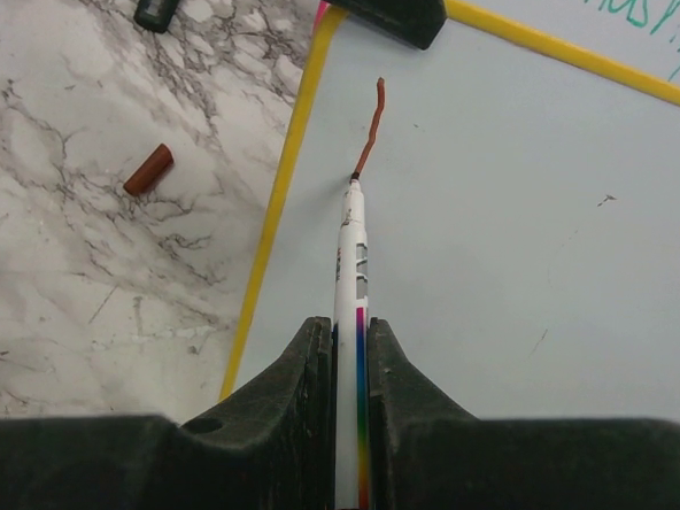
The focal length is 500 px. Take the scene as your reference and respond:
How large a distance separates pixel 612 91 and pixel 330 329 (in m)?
0.14

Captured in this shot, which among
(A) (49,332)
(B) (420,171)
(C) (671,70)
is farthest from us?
(C) (671,70)

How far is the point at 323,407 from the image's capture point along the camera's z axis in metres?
0.10

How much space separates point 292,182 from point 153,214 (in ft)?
0.63

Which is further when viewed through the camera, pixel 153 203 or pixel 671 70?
pixel 671 70

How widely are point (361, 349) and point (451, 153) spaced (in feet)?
0.32

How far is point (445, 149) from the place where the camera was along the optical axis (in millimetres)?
194

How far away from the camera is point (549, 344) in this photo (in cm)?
26.4

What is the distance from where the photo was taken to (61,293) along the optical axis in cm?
33.3

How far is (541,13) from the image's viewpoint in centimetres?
37.9

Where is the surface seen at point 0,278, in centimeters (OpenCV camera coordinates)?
(-21.5, 1.5, 32.6)

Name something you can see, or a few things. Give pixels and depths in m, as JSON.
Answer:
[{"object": "white marker", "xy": [350, 275], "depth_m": 0.154}, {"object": "yellow-framed whiteboard", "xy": [592, 229], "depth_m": 0.217}]

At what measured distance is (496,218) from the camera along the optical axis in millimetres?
214

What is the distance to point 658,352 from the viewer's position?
0.27 metres

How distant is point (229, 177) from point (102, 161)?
8.6 cm

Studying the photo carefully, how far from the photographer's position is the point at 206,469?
44mm

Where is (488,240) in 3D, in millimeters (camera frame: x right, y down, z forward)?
(67, -6, 221)

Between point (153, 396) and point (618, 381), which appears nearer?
point (618, 381)
